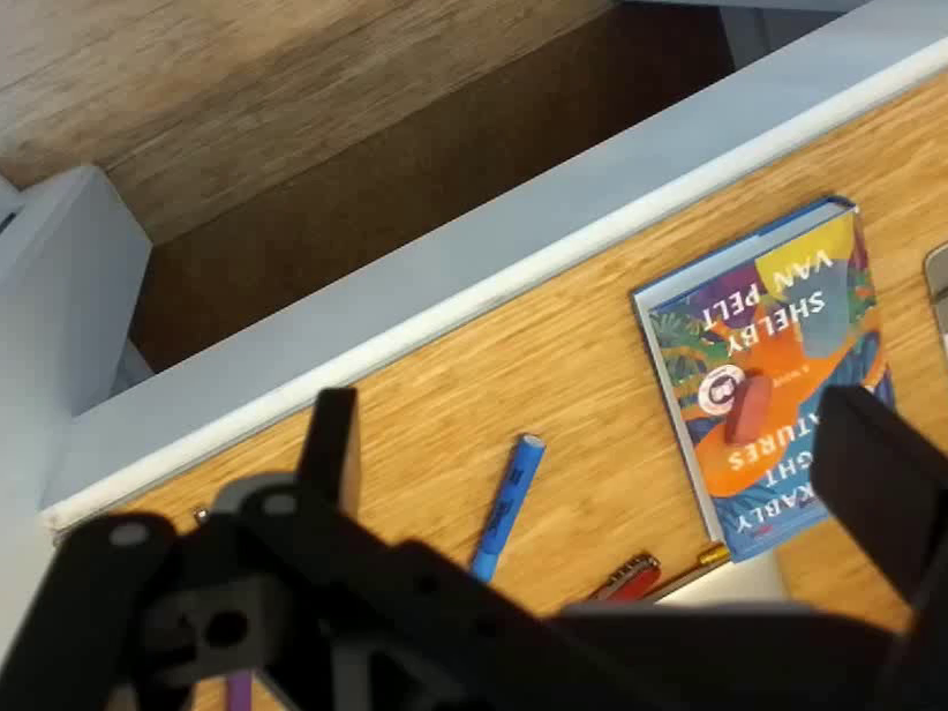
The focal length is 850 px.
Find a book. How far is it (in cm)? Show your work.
Pixel: (762, 313)
Opposite edges: (670, 415), (883, 347)
Size in pixels = sqrt((883 - 670)^2 + (415 - 347)^2) = 224 px
Actual size: about 16.5 cm
Depth = focal length * actual size / size in pixels = 850 * 16.5 / 224 = 62.6 cm
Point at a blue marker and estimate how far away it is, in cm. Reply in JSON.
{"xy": [527, 454], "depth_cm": 59.5}
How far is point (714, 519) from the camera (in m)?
0.629
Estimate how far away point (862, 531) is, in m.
0.144
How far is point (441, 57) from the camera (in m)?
1.265
